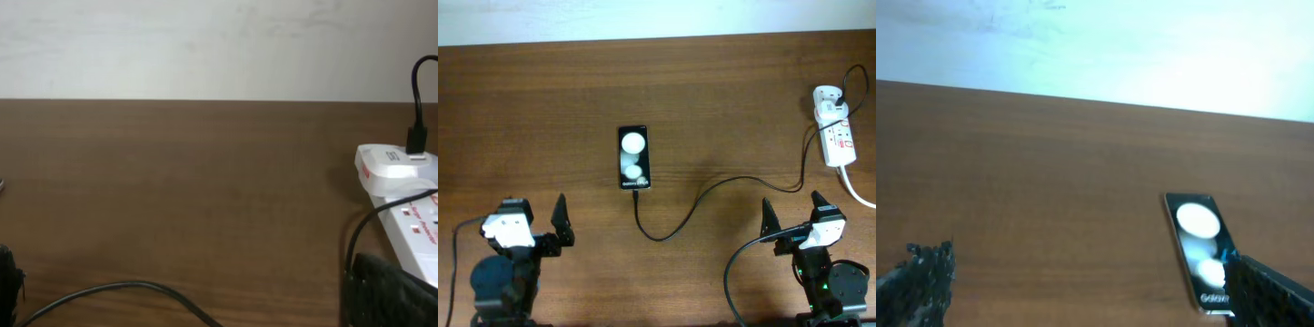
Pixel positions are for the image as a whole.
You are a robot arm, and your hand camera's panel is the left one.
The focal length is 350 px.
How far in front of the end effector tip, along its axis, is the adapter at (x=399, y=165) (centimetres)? 22 centimetres
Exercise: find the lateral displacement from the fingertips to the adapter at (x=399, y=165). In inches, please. Right: 8 inches
